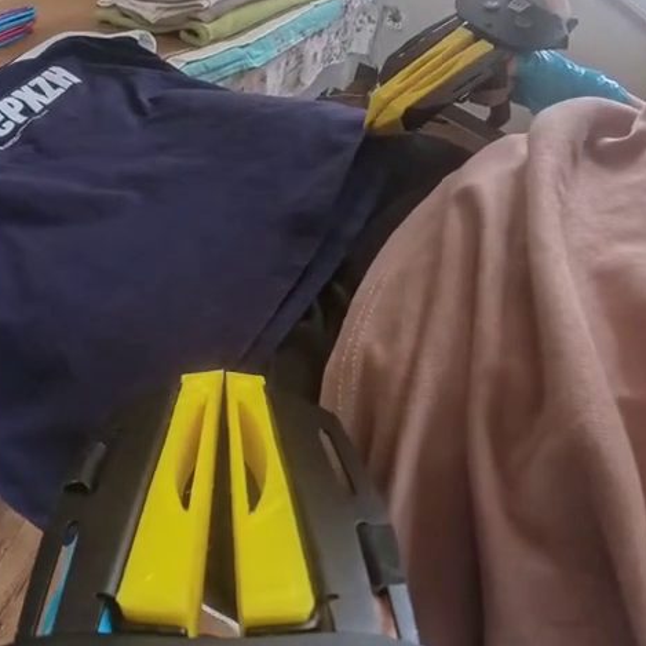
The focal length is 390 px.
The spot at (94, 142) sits 37cm from the camera.
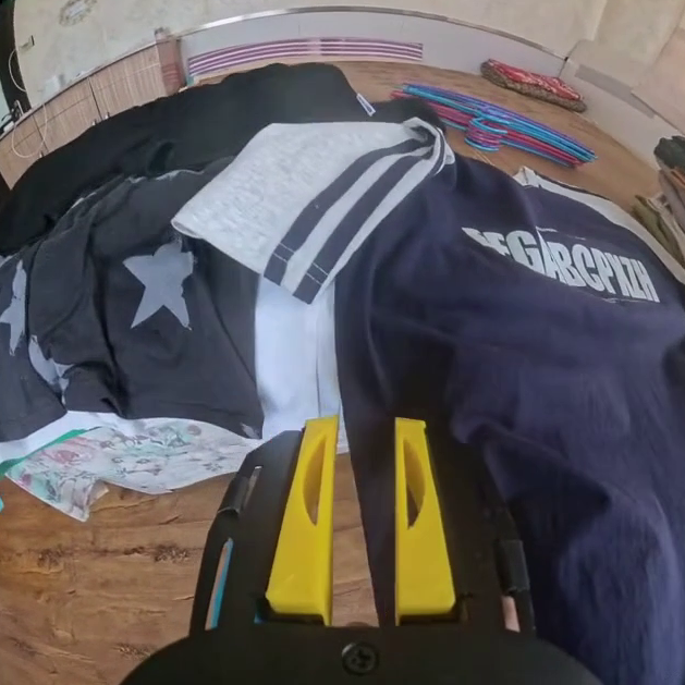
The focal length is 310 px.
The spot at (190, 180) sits 25cm from the camera.
